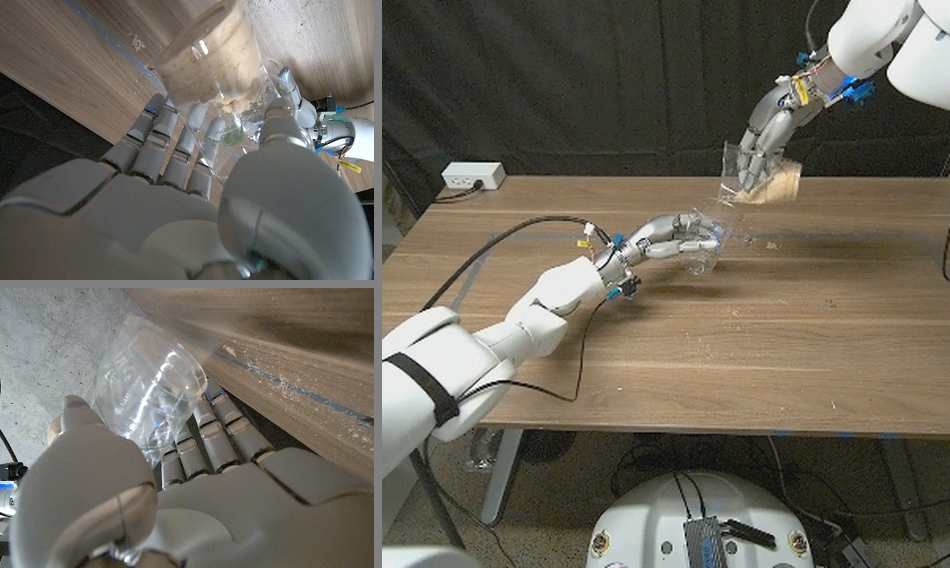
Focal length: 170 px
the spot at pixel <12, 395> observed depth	688 mm
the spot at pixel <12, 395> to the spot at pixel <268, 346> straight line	974 mm
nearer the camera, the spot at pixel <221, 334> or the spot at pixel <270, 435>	The spot at pixel <221, 334>
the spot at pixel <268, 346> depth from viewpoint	226 mm
